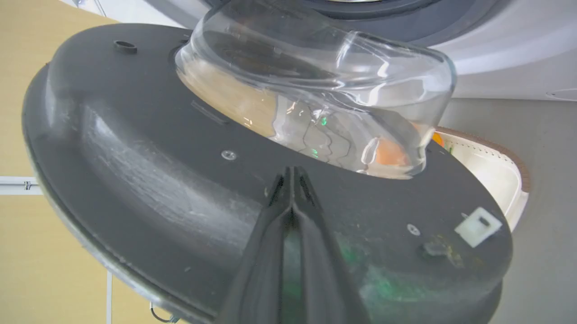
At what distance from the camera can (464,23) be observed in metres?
0.234

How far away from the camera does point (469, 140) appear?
1.364 ft

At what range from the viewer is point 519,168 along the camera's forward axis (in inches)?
14.34

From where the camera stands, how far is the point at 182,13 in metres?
0.337

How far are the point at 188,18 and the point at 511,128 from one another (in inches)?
26.23

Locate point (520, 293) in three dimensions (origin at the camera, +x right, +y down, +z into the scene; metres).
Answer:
(0.486, 0.281, 0.430)

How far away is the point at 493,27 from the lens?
0.230 meters

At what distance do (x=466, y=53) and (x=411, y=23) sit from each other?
0.295ft

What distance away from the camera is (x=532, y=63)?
25.5 cm

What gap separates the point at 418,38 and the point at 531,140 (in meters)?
0.375

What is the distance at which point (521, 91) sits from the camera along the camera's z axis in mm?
364

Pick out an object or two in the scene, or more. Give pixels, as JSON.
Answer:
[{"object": "washing machine door", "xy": [149, 149]}]

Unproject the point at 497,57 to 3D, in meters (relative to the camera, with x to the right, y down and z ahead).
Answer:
(0.275, -0.132, 0.278)

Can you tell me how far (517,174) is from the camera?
372 mm

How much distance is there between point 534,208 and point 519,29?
0.401 meters
